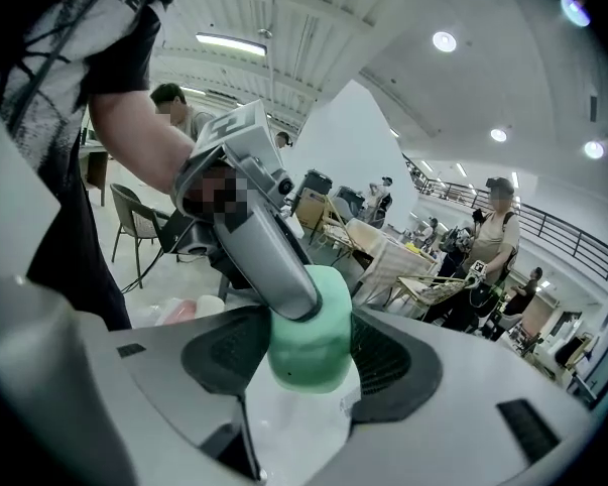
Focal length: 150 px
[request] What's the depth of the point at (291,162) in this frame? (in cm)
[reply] 251.9
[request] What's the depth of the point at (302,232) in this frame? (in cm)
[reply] 93.1
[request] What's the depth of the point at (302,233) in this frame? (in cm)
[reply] 92.3
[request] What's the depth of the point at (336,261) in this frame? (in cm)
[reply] 180.7
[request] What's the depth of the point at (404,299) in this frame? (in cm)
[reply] 169.9
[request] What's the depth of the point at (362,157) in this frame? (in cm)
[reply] 292.8
